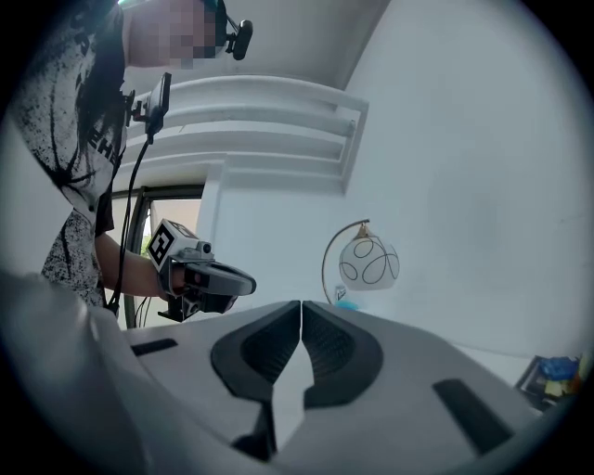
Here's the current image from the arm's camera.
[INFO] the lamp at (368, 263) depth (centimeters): 24
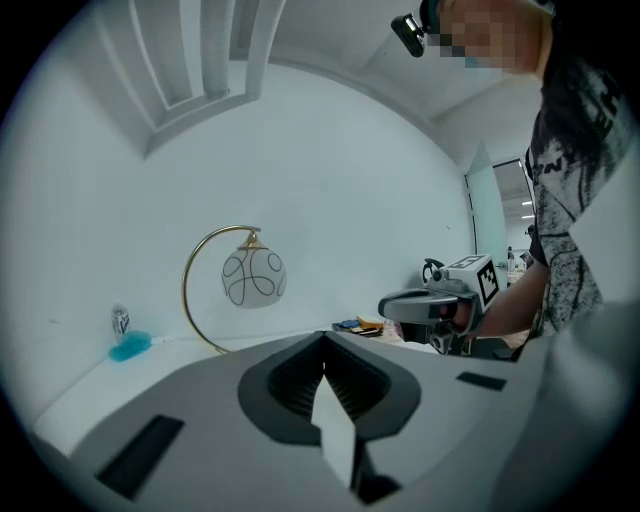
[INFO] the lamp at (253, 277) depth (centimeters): 24
